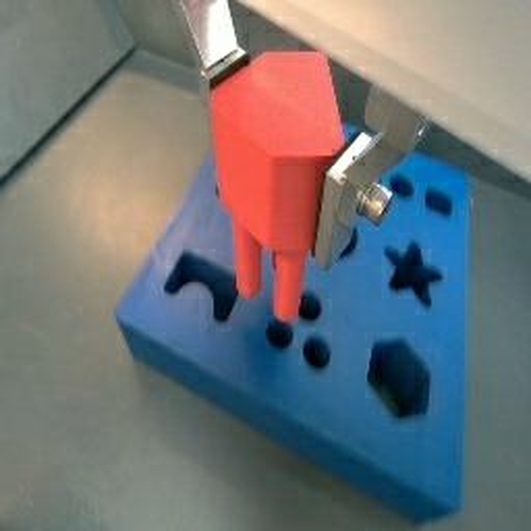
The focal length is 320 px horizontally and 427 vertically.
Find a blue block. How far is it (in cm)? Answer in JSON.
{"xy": [343, 401], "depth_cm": 20.2}
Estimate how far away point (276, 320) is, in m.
0.226
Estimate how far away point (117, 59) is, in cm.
43.4
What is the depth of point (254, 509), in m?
0.216
